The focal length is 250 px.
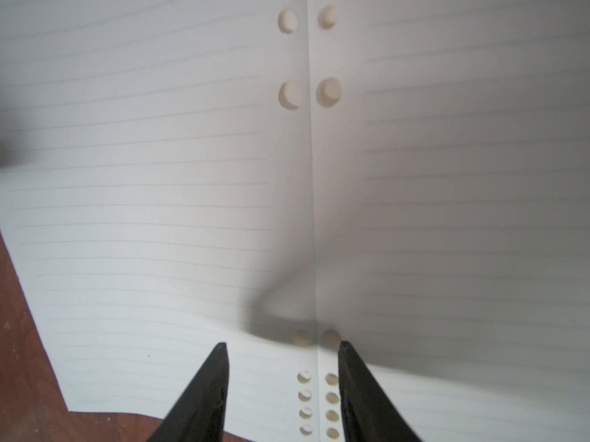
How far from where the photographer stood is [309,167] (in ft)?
0.278

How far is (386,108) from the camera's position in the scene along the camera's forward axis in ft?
0.250

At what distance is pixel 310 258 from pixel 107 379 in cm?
13.5

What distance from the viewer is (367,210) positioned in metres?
0.086

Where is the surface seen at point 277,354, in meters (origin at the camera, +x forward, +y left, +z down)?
(0.110, 0.008, 0.055)

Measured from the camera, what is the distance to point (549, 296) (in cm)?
8.3

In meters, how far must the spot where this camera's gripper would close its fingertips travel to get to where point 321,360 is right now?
0.018

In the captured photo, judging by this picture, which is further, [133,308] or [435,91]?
[133,308]

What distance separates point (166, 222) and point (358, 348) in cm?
9.1

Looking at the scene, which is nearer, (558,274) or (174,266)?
(558,274)

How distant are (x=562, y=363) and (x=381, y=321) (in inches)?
2.39

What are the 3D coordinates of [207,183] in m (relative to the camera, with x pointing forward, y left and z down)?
(0.092, 0.033, -0.013)

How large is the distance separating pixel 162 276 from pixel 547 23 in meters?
0.148

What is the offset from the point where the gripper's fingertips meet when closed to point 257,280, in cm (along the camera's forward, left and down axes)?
(0.6, 1.4, -2.7)

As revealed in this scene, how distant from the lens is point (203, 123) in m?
0.087

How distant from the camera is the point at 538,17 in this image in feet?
0.212

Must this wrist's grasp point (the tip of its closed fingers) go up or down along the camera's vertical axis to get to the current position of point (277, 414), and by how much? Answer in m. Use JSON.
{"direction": "down", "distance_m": 0.038}

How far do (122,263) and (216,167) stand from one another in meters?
0.063

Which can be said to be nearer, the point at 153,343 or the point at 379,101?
the point at 379,101

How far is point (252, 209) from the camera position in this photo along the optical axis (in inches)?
3.65

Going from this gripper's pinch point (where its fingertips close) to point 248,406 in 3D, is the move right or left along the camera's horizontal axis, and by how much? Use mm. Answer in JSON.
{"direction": "left", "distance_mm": 21}

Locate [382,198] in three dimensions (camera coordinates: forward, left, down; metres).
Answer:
(0.084, -0.029, -0.007)

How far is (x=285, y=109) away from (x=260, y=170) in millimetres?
21

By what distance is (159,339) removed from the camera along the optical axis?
11.9 centimetres

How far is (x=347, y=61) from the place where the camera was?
75mm
